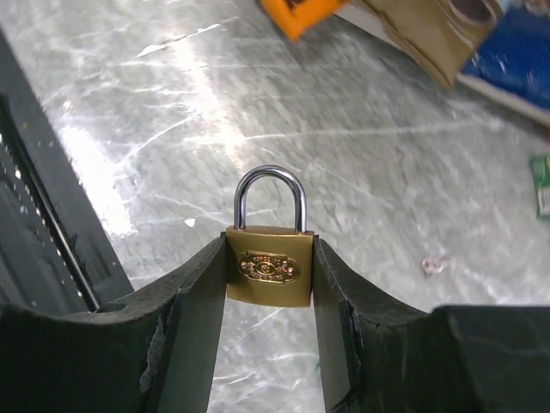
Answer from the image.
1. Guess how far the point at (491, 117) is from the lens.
The camera is 39.2 cm from the point at (491, 117).
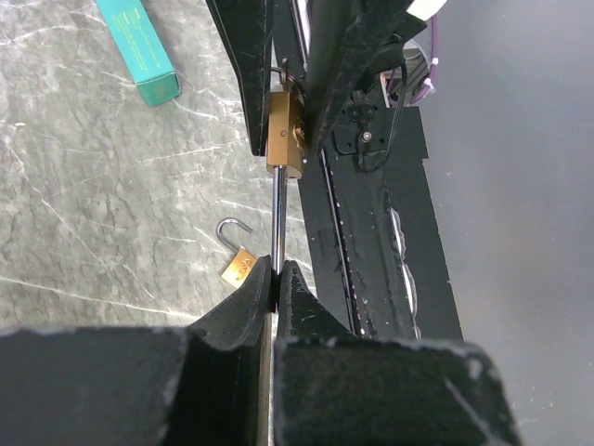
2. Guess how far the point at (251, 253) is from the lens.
The camera is 39.1 cm from the point at (251, 253).
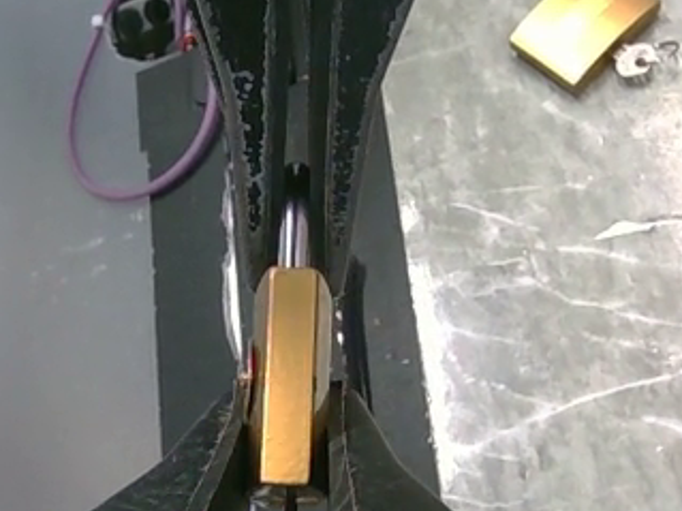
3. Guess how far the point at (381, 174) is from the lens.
The camera is 50.0 cm from the point at (381, 174).
